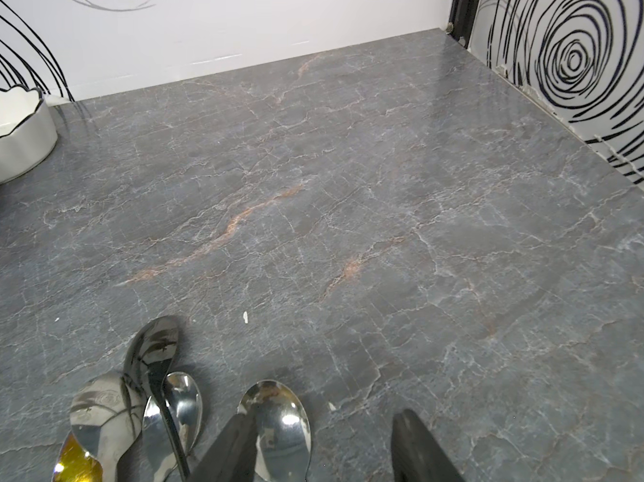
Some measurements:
How far forward along the gripper's pointing direction does the lone spoon at (278, 435) sit relative to the gripper's fingertips (mm)?
Approx. 53 millimetres
If you want to line up with the lone spoon at (278, 435), is it a left or a right move?
Left
How big a vertical shift, in the gripper's frame, aims the gripper at the lone spoon at (278, 435) (mm)?
Down by 81 millimetres
